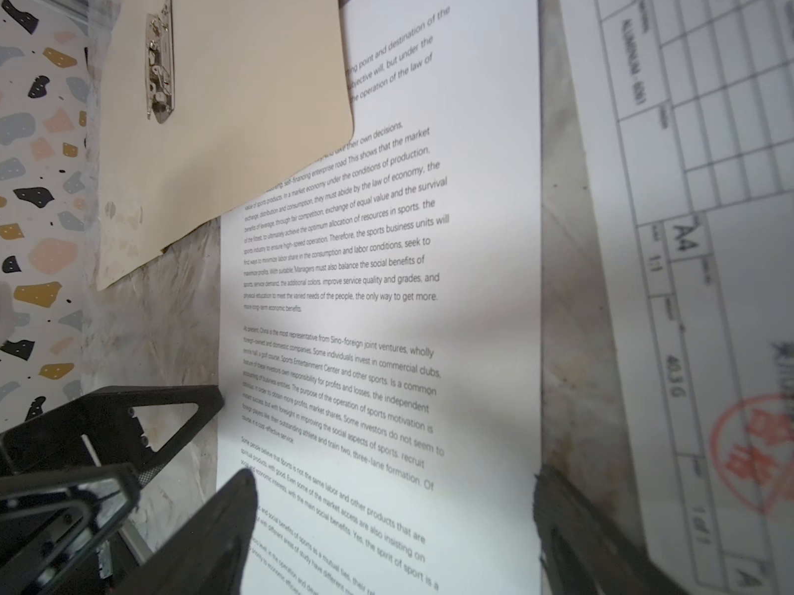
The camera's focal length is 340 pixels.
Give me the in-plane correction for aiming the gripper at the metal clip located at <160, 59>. 212 millimeters to the left and 129 millimeters up
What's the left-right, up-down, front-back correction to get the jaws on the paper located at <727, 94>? 74 millimeters to the right, 91 millimeters up and 22 millimeters forward
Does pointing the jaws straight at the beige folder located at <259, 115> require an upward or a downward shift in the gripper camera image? Up
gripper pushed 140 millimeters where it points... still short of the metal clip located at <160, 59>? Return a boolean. True
